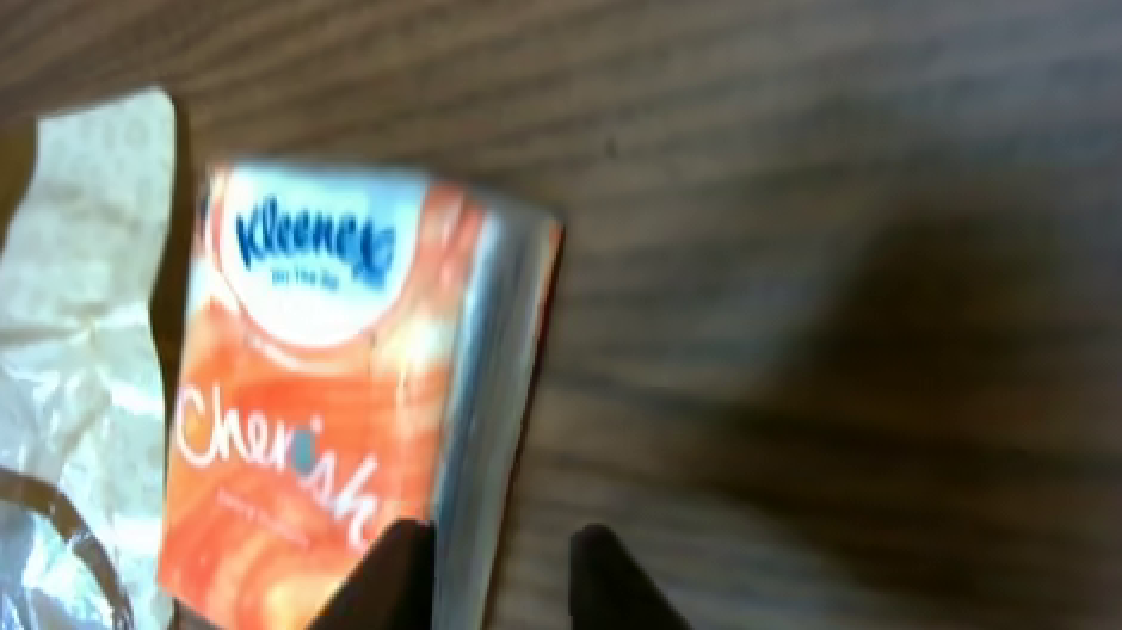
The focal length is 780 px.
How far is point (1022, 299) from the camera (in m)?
0.09
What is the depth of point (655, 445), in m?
0.12
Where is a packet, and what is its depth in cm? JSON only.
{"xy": [368, 270], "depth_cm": 10.5}
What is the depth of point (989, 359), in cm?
9.5
